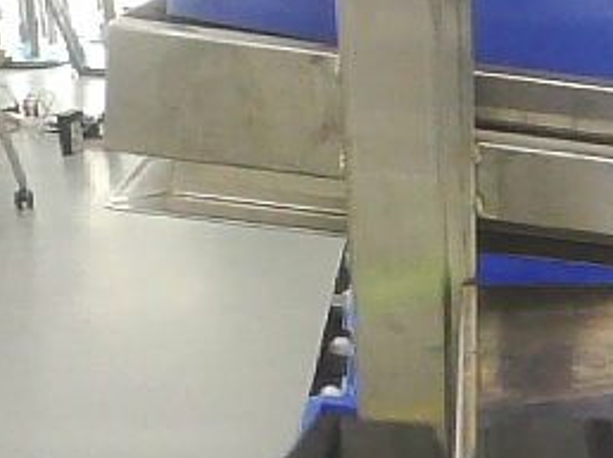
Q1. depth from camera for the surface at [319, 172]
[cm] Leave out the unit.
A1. 62.2

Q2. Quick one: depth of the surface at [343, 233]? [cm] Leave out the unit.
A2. 63.4

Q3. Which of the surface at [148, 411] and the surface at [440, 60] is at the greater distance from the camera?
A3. surface at [148, 411]

